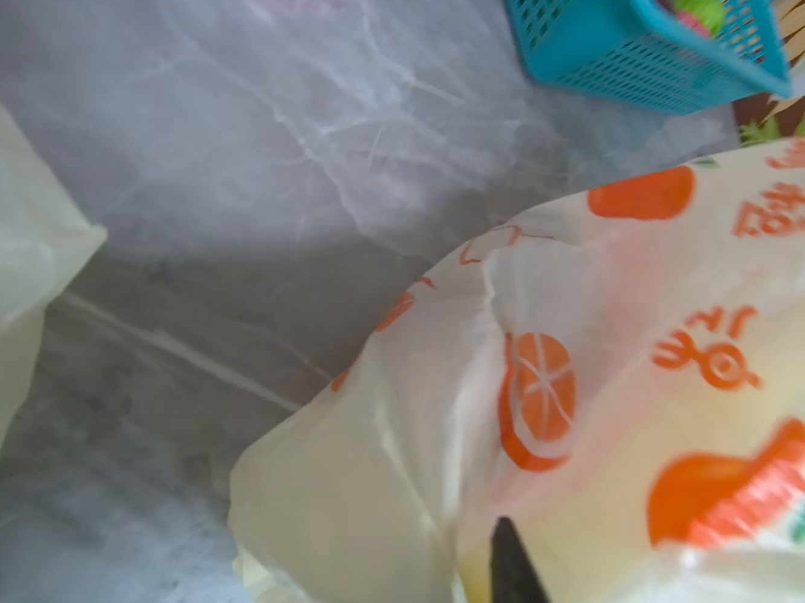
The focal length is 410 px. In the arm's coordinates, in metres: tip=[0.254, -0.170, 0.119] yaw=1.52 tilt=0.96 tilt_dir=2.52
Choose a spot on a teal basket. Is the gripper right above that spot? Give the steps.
Teal basket: at (600, 42)
Going straight down, the gripper lands at: (311, 499)
Offset right in the image: about 0.138 m
Offset up in the image: about 0.261 m
Image right, in the arm's axes = (cos(yaw), sin(yaw)) = (cos(1.52), sin(1.52)) = (0.051, 0.999)
Image up, in the arm's axes = (-sin(yaw), cos(yaw)) = (-0.999, 0.051)
Move = offset right * image right + offset up * image up = 0.138 * (0.051, 0.999) + 0.261 * (-0.999, 0.051) = (-0.254, 0.151) m
Goal = tip + move = (0.254, -0.170) + (-0.254, 0.151) = (0.000, -0.019) m
Distance to move = sqrt((-0.254)^2 + 0.151^2) = 0.295 m
Lined up (within 0.02 m)? 0.295 >= 0.02, so no
